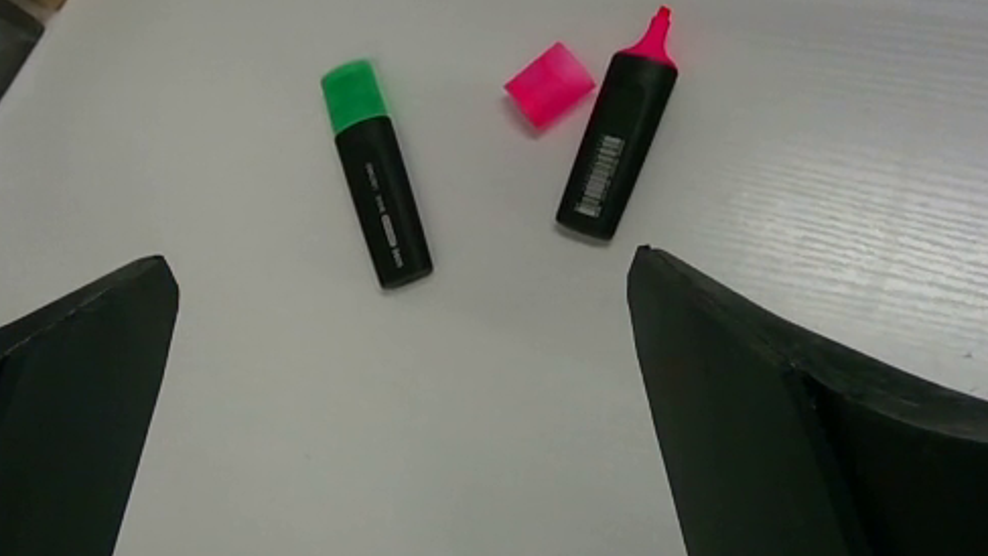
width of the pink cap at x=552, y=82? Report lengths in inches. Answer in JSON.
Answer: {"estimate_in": 1.2}
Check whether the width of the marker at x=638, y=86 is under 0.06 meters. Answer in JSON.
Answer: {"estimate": true}
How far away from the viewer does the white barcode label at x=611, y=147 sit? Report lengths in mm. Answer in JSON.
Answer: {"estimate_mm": 312}
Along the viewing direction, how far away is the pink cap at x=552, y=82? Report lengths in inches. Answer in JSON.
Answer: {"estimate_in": 13.0}
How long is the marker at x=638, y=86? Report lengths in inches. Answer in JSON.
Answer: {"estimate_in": 3.9}
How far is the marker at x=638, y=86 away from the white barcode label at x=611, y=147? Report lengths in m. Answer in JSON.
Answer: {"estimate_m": 0.026}
